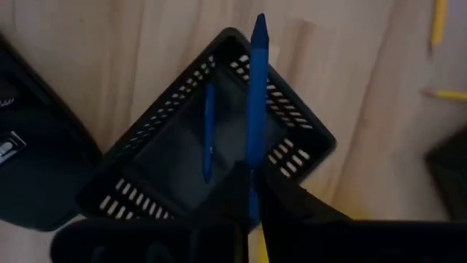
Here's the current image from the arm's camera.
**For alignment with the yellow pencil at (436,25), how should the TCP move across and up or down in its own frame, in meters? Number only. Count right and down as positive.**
(0.178, -0.075)

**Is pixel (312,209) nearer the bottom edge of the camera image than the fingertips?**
Yes

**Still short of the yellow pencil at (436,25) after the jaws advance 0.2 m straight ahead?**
No

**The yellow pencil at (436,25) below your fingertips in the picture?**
No

